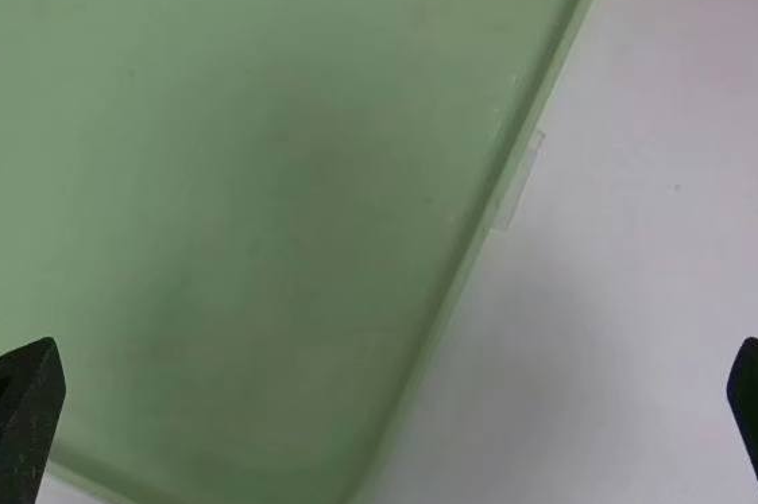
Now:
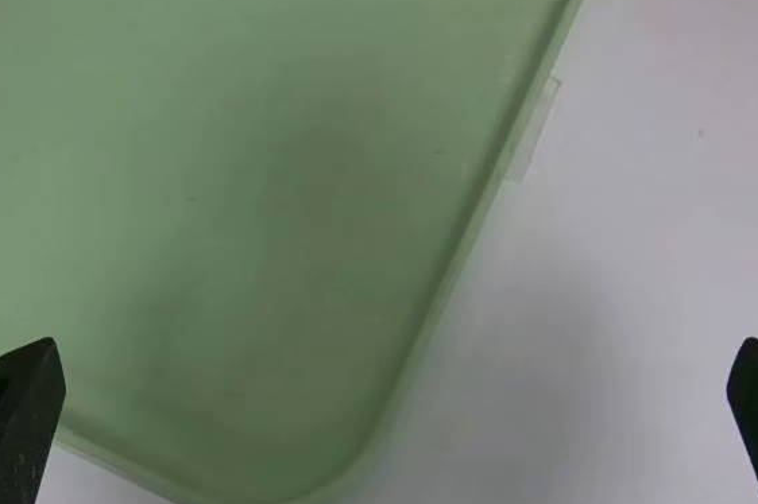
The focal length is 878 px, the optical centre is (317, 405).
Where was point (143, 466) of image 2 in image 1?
[141, 497]
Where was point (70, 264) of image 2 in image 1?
[69, 295]
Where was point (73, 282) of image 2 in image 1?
[72, 312]
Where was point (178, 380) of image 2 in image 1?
[176, 412]
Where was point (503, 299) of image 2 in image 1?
[496, 336]
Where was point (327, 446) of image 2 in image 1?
[321, 479]
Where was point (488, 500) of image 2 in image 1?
out of view
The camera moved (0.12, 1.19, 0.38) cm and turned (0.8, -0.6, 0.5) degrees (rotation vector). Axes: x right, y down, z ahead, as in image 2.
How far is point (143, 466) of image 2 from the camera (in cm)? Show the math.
Match in image 1: (141, 497)
Lens distortion: small
Corrected for the turn = (141, 497) rotated by (-0.8, 0.6, -0.5) degrees = (151, 511)
Parallax in y = 511 - 466 = 45 px
Pixels from centre = 511 - 405 = 106 px
Depth = (focal length · move down - pixels from centre · move ahead) / parallax = (878 · 1.19 - 106 · 0.38) / 45 = (1044.82 - 40.28) / 45 = 1004.54 / 45 = 22.3 cm
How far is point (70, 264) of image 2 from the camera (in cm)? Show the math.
Match in image 1: (69, 295)
Lens distortion: small
Corrected for the turn = (69, 295) rotated by (-0.8, 0.6, -0.5) degrees = (78, 310)
Parallax in y = 310 - 264 = 46 px
Pixels from centre = 310 - 405 = -95 px
Depth = (focal length · move down - pixels from centre · move ahead) / parallax = (878 · 1.19 - (-95) · 0.38) / 46 = (1044.82 - (-36.1)) / 46 = 1080.92 / 46 = 23.5 cm
